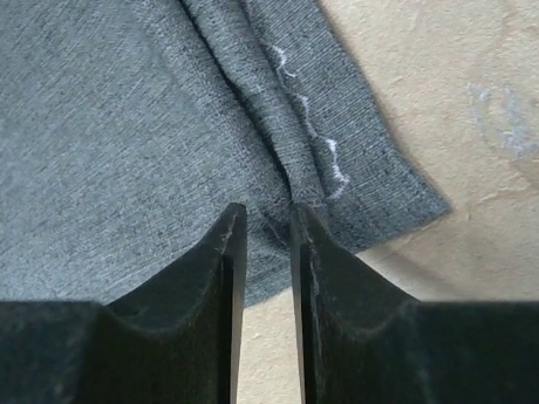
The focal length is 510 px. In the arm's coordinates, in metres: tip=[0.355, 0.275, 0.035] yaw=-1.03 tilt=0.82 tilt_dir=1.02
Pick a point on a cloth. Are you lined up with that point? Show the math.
Cloth: pixel (54, 46)
Spot straight below the gripper: (284, 203)
Offset right in the picture ≈ -0.095 m
Offset up in the picture ≈ 0.050 m
Picture right, in the arm's axes = (cos(yaw), sin(yaw)) = (cos(-1.03), sin(-1.03)) = (0.515, -0.857)
Picture up, in the arm's axes = (-sin(yaw), cos(yaw)) = (0.857, 0.515)
Move = offset right × picture right + offset up × picture up = -0.095 × (0.515, -0.857) + 0.050 × (0.857, 0.515) = (-0.006, 0.107) m
Goal = tip + move = (0.355, 0.275) + (-0.006, 0.107) = (0.349, 0.382) m
Length of the move = √((-0.006)² + 0.107²) = 0.107 m
Lined up (within 0.02 m)? 0.107 ≥ 0.02, so no
